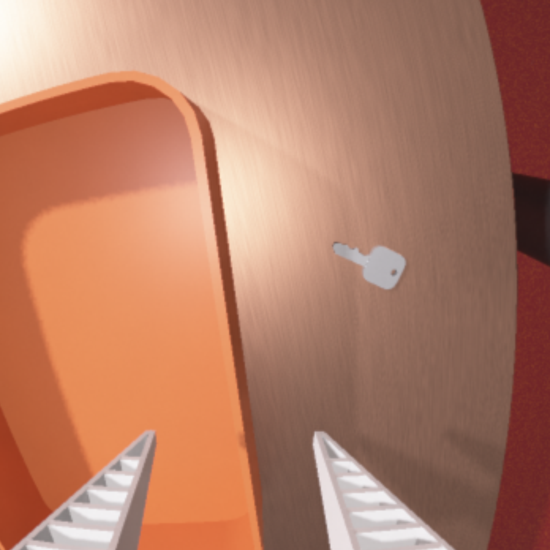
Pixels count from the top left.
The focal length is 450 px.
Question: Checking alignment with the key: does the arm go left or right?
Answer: Right.

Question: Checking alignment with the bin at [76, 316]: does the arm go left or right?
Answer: Left.

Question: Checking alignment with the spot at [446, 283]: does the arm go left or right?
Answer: Right.

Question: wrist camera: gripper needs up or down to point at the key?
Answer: Up.

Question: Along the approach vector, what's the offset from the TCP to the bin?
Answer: Around 0.105 m.

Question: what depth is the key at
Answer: Around 0.250 m.

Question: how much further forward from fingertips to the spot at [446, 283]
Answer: Around 0.103 m.

